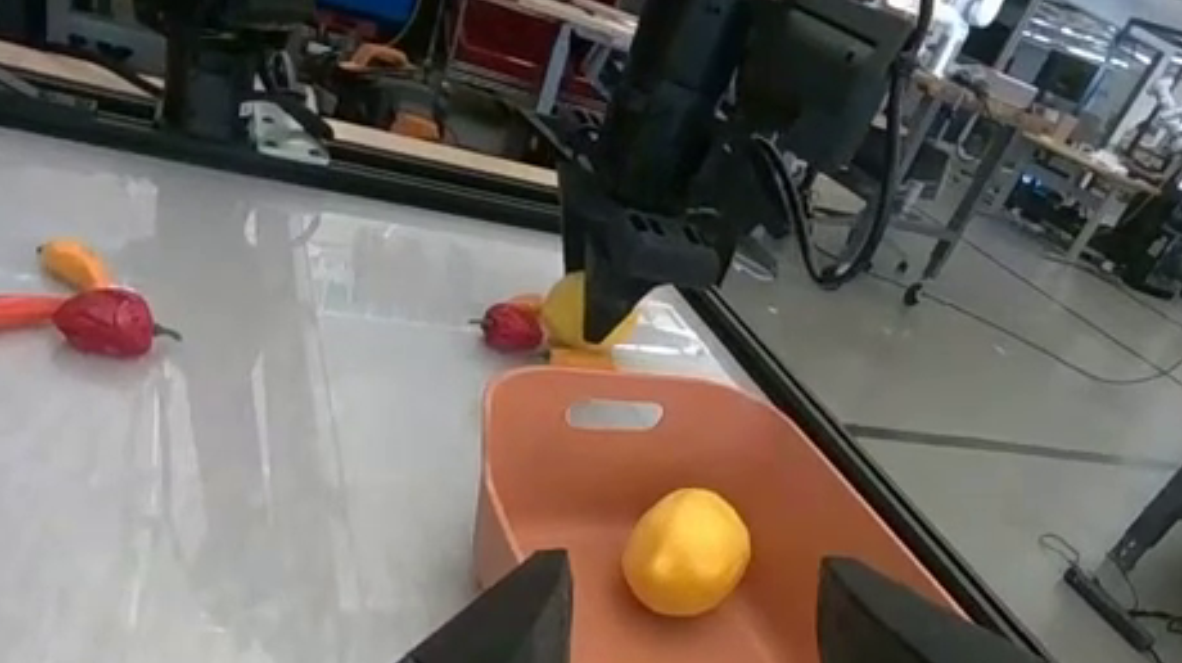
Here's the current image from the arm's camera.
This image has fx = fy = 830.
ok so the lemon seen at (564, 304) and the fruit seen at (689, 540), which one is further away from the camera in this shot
lemon

